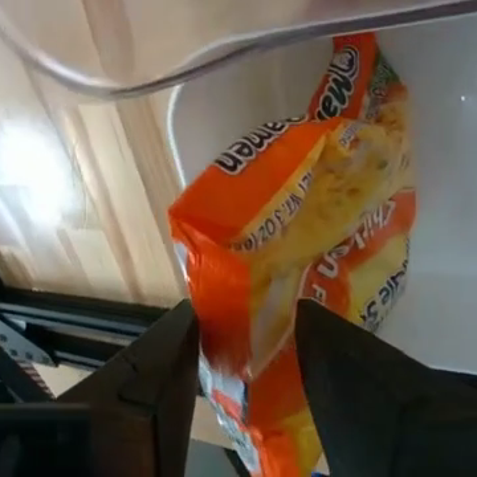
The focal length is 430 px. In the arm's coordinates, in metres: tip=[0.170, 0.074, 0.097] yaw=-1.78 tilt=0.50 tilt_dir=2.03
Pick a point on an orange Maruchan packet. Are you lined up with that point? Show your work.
Orange Maruchan packet: at (313, 227)
Spot straight below the gripper: (248, 317)
Error right in the image ≈ 0.009 m
Error up in the image ≈ 0.018 m
Image right, in the arm's axes = (cos(yaw), sin(yaw)) = (cos(-1.78), sin(-1.78)) = (-0.208, -0.978)
Image up, in the arm's axes = (-sin(yaw), cos(yaw)) = (0.978, -0.208)
Move = error right × image right + error up × image up = 0.009 × (-0.208, -0.978) + 0.018 × (0.978, -0.208) = (0.016, -0.013) m
Target = tip + move = (0.170, 0.074) + (0.016, -0.013) = (0.186, 0.061) m
Distance to move = √(0.016² + (-0.013)²) = 0.021 m
Lined up (within 0.02 m)? 0.021 ≥ 0.02, so no
